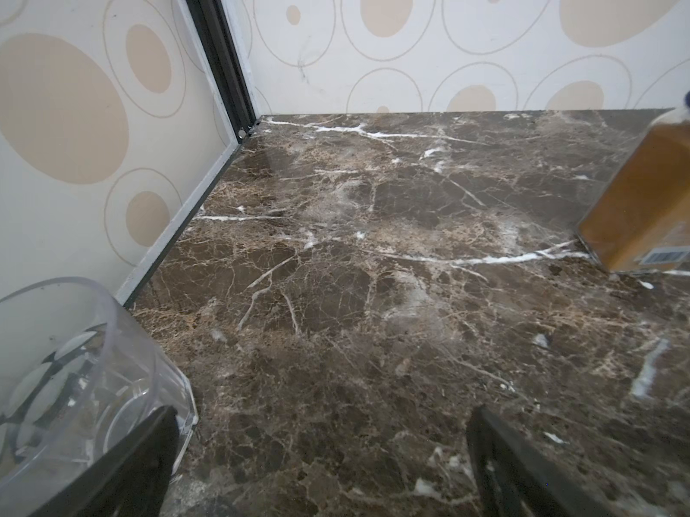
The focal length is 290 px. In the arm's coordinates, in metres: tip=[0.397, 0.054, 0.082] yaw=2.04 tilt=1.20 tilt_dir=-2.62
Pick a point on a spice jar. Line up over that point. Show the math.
Spice jar: at (643, 227)
Going straight down, the gripper lands at: (342, 463)
Offset right in the image: about 0.179 m
Offset up in the image: about 0.093 m
Image right, in the arm's axes = (cos(yaw), sin(yaw)) = (cos(2.04), sin(2.04)) = (-0.452, 0.892)
Image up, in the arm's axes = (-sin(yaw), cos(yaw)) = (-0.892, -0.452)
Move = offset right * image right + offset up * image up = 0.179 * (-0.452, 0.892) + 0.093 * (-0.892, -0.452) = (-0.164, 0.118) m
New position = tip + move = (0.397, 0.054) + (-0.164, 0.118) = (0.233, 0.172) m
Length of the move = sqrt((-0.164)^2 + 0.118^2) = 0.202 m
Lined up before moving (within 0.02 m)? 0.202 >= 0.02, so no
